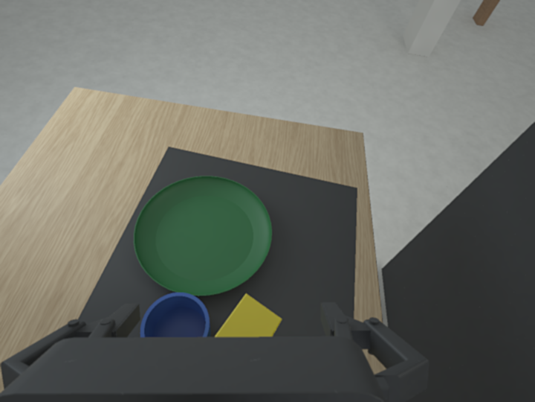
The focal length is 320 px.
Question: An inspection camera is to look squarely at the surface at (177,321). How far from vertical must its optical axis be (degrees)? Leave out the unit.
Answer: 0

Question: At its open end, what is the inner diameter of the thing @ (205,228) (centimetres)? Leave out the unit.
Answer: 20

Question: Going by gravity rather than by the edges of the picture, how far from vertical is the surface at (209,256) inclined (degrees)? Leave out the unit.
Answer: 90

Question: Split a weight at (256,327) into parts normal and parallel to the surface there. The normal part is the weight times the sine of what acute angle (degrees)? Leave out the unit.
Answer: 90

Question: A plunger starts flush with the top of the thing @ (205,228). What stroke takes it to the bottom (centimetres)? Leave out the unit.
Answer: 2

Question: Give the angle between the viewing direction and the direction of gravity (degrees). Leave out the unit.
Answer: 35

